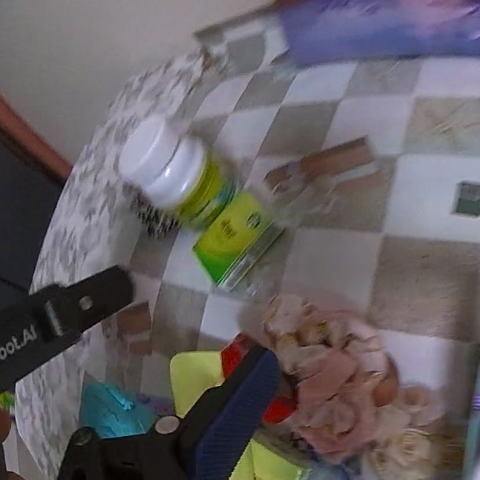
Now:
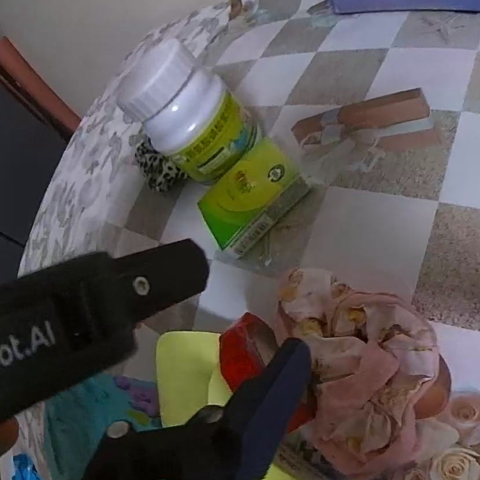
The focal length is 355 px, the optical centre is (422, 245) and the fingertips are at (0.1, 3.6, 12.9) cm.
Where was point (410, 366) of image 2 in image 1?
[365, 365]
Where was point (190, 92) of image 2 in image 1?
[179, 158]
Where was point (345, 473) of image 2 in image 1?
[323, 452]
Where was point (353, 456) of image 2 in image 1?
[328, 438]
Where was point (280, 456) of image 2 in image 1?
[272, 444]
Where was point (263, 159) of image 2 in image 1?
[242, 209]
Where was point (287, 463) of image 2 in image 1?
[279, 448]
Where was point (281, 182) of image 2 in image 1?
[259, 227]
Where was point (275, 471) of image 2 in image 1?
[269, 456]
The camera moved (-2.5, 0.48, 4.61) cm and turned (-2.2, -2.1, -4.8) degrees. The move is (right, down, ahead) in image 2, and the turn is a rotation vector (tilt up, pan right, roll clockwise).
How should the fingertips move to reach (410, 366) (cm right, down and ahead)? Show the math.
Same point in image 1: (365, 365)
Lens distortion: too large to triangulate
Depth ≈ 14.2 cm
Right of the camera ≈ -0.5 cm
Down from the camera ≈ 5.1 cm
From the fingertips = (right, down, depth) - fingertips = (-0.5, 5.1, 14.2) - (0.1, 3.6, 12.9) = (-0.6, 1.5, 1.3) cm
If I closed now, would that point be between the fingertips? maybe
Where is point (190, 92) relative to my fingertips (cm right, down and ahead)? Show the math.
Same point in image 1: (179, 158)
Lens distortion: too large to triangulate
Depth ≈ 14.8 cm
Right of the camera ≈ -12.5 cm
Down from the camera ≈ -8.2 cm
From the fingertips = (right, down, depth) - fingertips = (-12.5, -8.2, 14.8) - (0.1, 3.6, 12.9) = (-12.6, -11.8, 1.9) cm
If I closed now, would that point be between the fingertips? no
